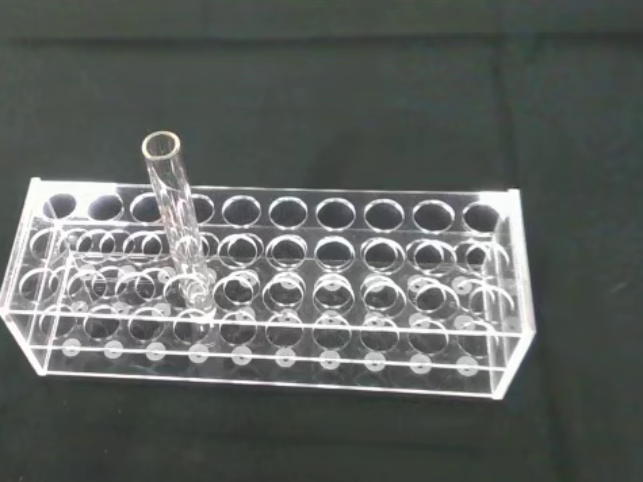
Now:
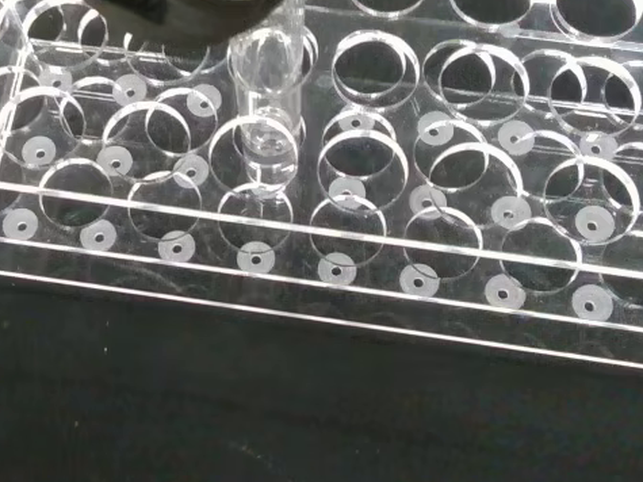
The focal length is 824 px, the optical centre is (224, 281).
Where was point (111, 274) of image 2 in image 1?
[120, 367]
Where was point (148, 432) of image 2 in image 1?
[145, 450]
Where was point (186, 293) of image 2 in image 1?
[161, 374]
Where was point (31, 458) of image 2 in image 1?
[83, 468]
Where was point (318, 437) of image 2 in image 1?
[237, 445]
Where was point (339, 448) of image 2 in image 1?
[248, 449]
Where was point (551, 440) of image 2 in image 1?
[360, 435]
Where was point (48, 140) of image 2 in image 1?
[83, 302]
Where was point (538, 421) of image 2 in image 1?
[352, 426]
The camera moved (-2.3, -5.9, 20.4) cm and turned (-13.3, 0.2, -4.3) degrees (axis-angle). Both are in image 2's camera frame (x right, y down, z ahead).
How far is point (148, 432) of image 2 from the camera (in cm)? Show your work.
Same point in image 1: (145, 450)
Lens distortion: small
With the camera's turn undone = (145, 450) rotated by (13.3, -0.2, 4.3) degrees = (139, 250)
Shift in y = 250 - 432 = -182 px
Pixels from centre = 250 - 281 = -31 px
Depth = (focal length * move down - pixels from centre * move ahead) / shift = (824 * (-5.9) - (-31) * 20.4) / (-182) = (-4861.6 - (-632.4)) / (-182) = -4229.2 / (-182) = 23.2 cm
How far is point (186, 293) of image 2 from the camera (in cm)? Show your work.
Same point in image 1: (161, 374)
Lens distortion: small
With the camera's turn undone = (161, 374) rotated by (13.3, -0.2, 4.3) degrees = (158, 177)
Shift in y = 177 - 293 = -116 px
Pixels from centre = 177 - 281 = -104 px
Depth = (focal length * move down - pixels from centre * move ahead) / shift = (824 * (-5.9) - (-104) * 20.4) / (-116) = (-4861.6 - (-2121.6)) / (-116) = -2740 / (-116) = 23.6 cm
